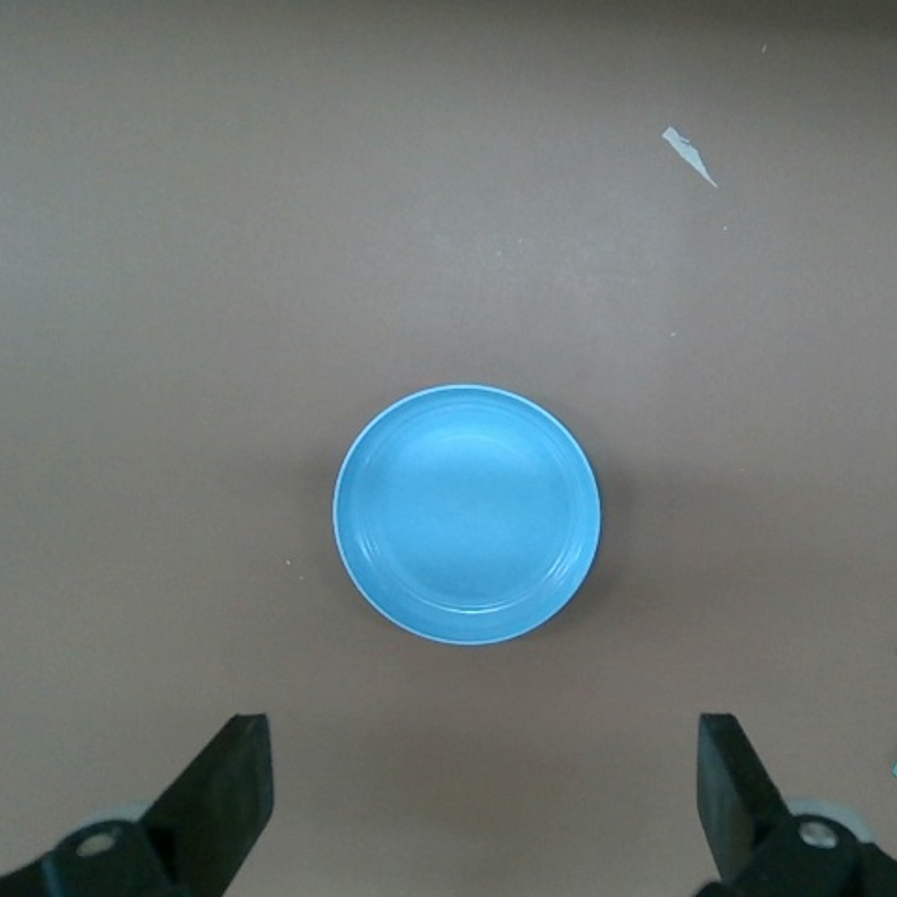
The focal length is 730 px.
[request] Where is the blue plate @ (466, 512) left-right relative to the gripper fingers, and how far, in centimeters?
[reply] 4.1cm left
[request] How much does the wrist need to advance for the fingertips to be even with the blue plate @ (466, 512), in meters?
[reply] 0.391m
